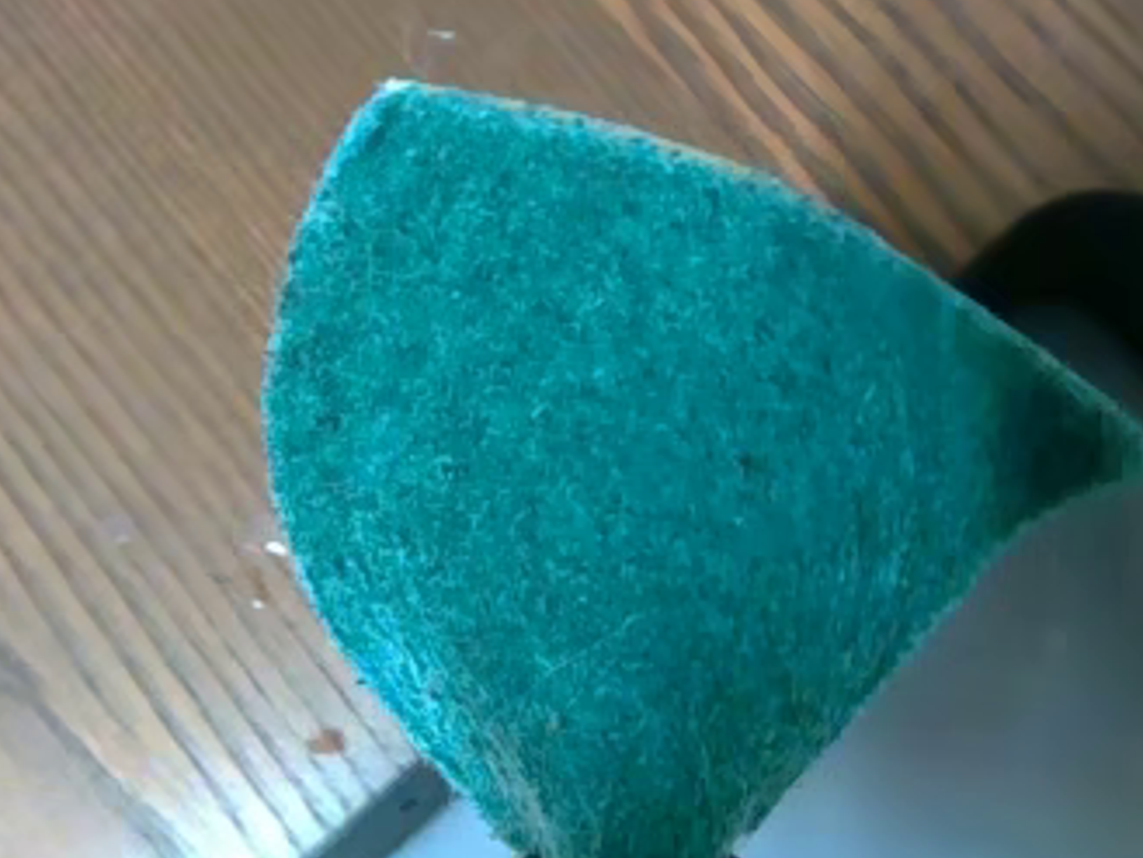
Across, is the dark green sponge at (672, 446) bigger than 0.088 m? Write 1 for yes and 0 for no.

0

